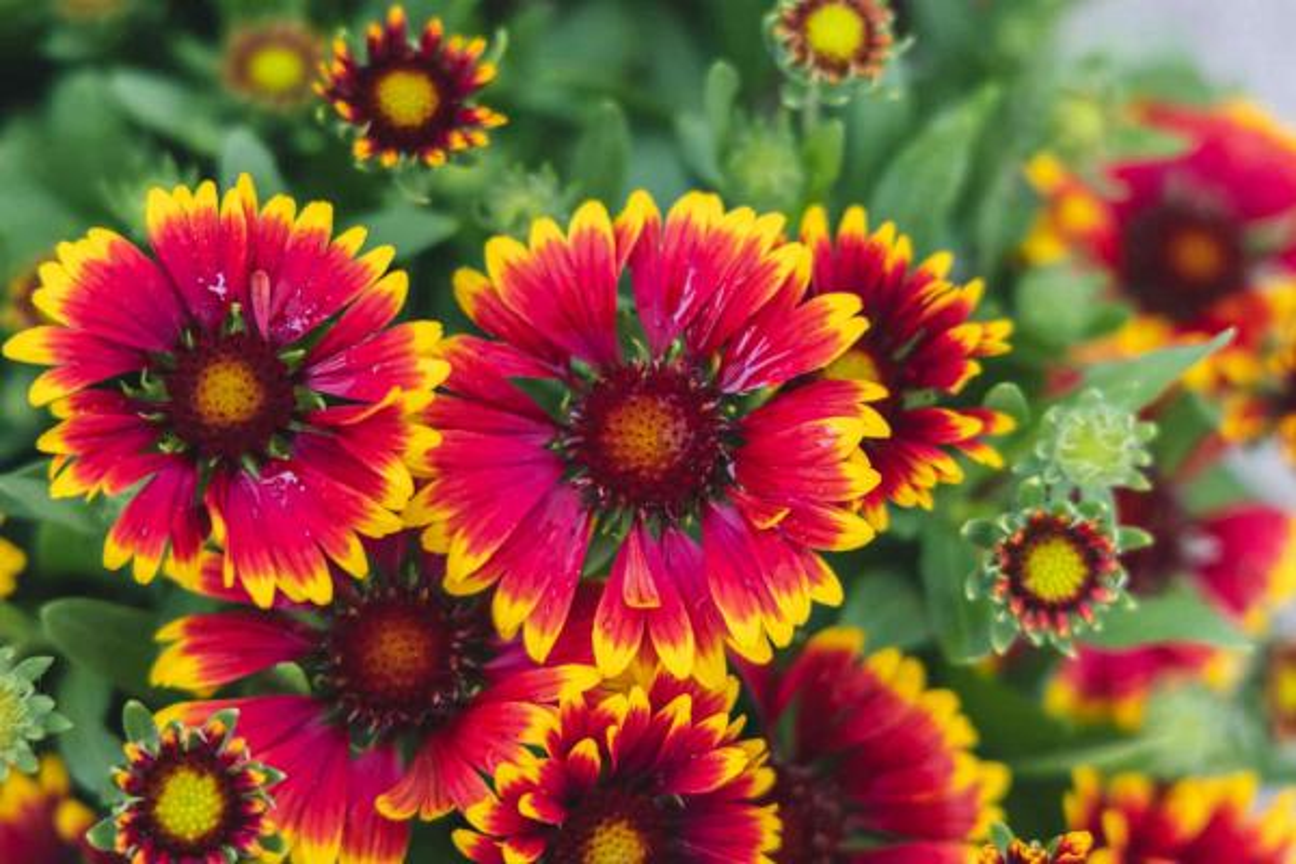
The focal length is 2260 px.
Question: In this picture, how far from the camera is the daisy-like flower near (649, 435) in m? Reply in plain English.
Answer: The camera is 0.347 m from the daisy-like flower near (649, 435).

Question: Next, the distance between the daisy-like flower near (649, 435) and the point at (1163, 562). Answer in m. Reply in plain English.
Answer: It comes to 0.168 m.

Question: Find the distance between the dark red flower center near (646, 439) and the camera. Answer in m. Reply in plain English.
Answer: Roughly 0.347 m.

